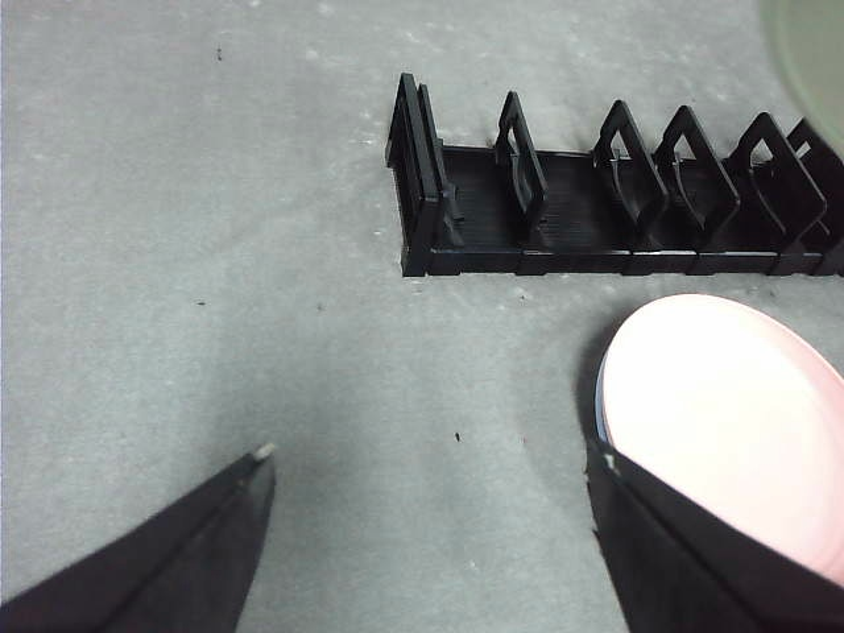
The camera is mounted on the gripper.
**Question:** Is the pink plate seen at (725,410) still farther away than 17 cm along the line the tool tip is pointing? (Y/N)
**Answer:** Y

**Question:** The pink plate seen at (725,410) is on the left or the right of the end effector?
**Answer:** right

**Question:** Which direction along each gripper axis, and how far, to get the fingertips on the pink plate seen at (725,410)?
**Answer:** right by 20.0 cm, down by 13.3 cm, forward by 25.8 cm

